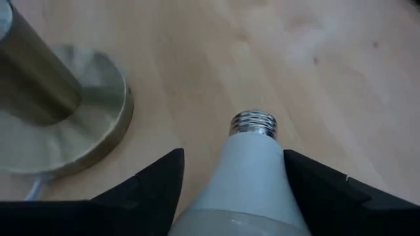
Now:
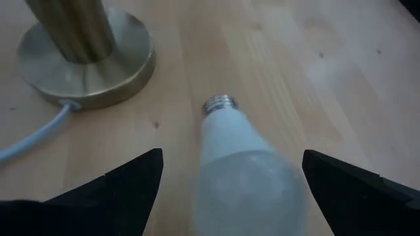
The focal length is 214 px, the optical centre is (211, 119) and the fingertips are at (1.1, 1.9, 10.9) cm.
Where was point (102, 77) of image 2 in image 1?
[81, 133]
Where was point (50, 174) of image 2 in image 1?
out of view
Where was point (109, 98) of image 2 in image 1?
[95, 157]
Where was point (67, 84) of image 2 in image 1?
[42, 155]
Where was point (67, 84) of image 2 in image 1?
[41, 155]
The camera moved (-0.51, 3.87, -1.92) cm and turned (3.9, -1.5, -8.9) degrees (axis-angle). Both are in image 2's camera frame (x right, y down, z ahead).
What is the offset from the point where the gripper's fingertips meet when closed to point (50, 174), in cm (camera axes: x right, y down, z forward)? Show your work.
In image 1: out of view, so can't triangulate
Depth by eye ≈ 13.0 cm
Right of the camera = (x − centre x) × depth ÷ focal length = (50 − 211) × 13.0 ÷ 214 = -9.8 cm
Down from the camera = (y − centre y) × depth ÷ focal length = (174 − 119) × 13.0 ÷ 214 = 3.3 cm
From the fingertips = (right, down, depth) − fingertips = (-9.8, 3.3, 13.0) − (1.1, 1.9, 10.9) = (-10.9, 1.4, 2.1) cm
Between the fingers? no
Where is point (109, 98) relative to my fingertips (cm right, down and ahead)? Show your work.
In image 1: (95, 157)
Lens distortion: small
With the camera's turn undone = (95, 157) rotated by (-3.9, 1.5, 8.9) degrees = (95, 153)
Shift in y = 153 − 98 = 55 px
Pixels from centre = 153 − 119 = 34 px
Depth = (focal length × move down − pixels from centre × move ahead) ÷ shift = (214 × 3.87 − 34 × (-1.92)) ÷ 55 = (828.18 − (-65.28)) ÷ 55 = 893.46 ÷ 55 = 16.2 cm
Right of the camera = (x − centre x) × depth ÷ focal length = (109 − 211) × 16.2 ÷ 214 = -7.7 cm
Down from the camera = (y − centre y) × depth ÷ focal length = (98 − 119) × 16.2 ÷ 214 = -1.6 cm
From the fingertips = (right, down, depth) − fingertips = (-7.7, -1.6, 16.2) − (1.1, 1.9, 10.9) = (-8.8, -3.5, 5.3) cm
Between the fingers? no
